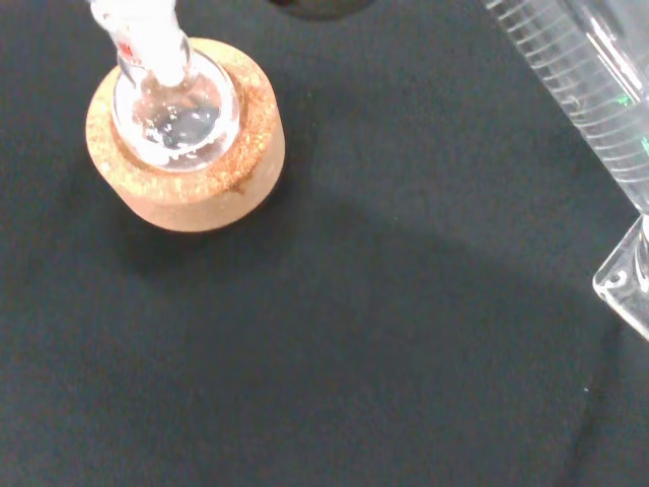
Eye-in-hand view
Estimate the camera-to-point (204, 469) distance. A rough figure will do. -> 10 inches
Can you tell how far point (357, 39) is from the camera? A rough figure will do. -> 13 inches
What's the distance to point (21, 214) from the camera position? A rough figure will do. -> 12 inches
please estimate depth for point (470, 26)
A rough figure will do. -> 13 inches
